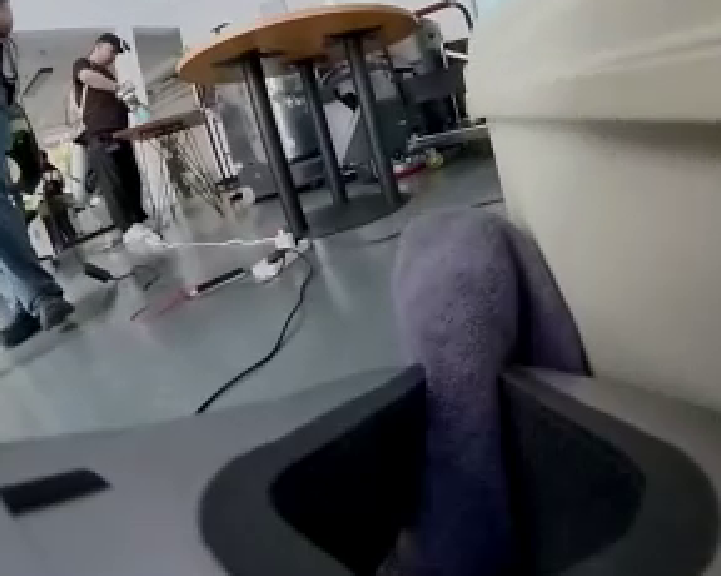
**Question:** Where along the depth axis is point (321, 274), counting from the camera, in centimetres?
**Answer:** Maybe 107.6 centimetres.

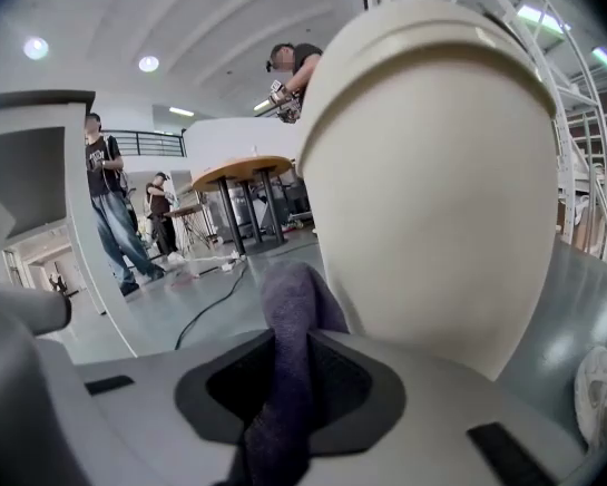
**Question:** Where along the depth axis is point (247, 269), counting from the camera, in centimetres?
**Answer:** Maybe 106.0 centimetres.

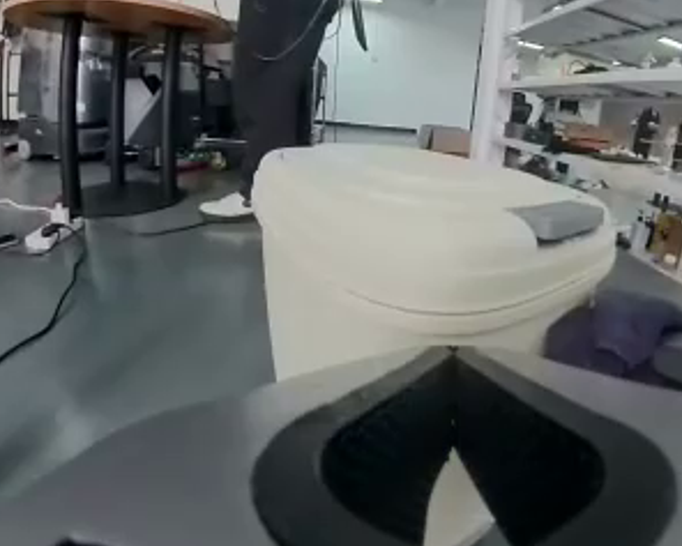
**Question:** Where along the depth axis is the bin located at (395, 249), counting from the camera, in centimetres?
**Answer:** Maybe 13.9 centimetres.

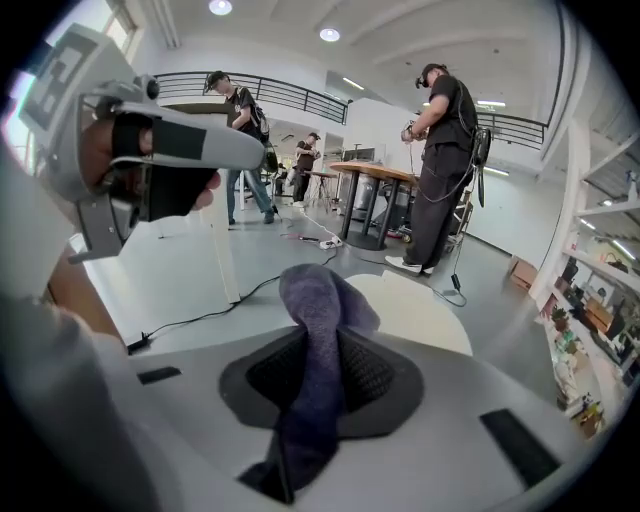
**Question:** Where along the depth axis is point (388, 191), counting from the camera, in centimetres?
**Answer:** Maybe 187.5 centimetres.

